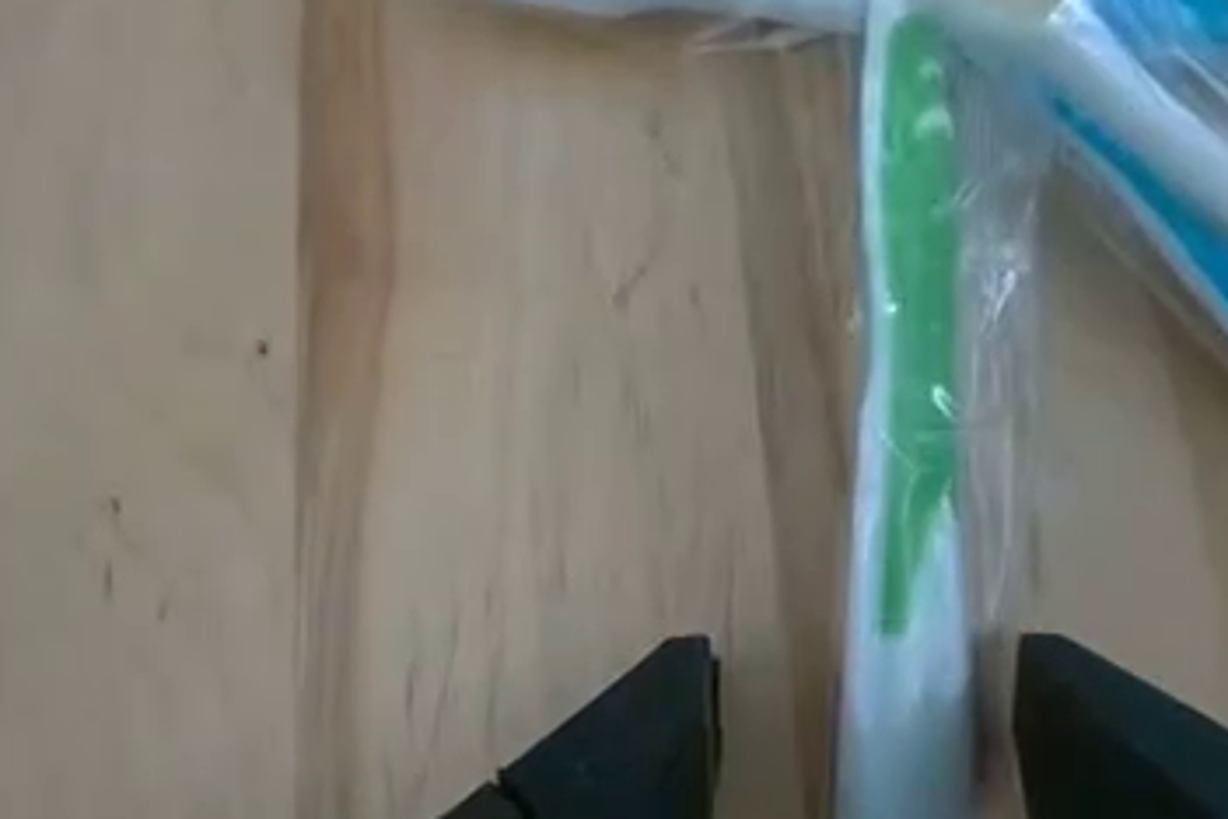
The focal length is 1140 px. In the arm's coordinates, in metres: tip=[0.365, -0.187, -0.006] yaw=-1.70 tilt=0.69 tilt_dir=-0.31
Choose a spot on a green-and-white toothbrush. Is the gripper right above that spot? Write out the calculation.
Green-and-white toothbrush: pixel (914, 362)
Spot straight below the gripper: (855, 674)
Error right in the picture ~ 0.004 m
Error up in the picture ~ 0.028 m
Picture right, in the arm's axes = (cos(yaw), sin(yaw)) = (cos(-1.70), sin(-1.70)) = (-0.129, -0.992)
Picture up, in the arm's axes = (-sin(yaw), cos(yaw)) = (0.992, -0.129)
Move = error right * picture right + error up * picture up = 0.004 * (-0.129, -0.992) + 0.028 * (0.992, -0.129) = (0.027, -0.008) m
Goal = tip + move = (0.365, -0.187) + (0.027, -0.008) = (0.392, -0.195) m
Distance to move = sqrt(0.027**2 + (-0.008)**2) = 0.028 m
Lined up (within 0.02 m)? 0.028 >= 0.02, so no
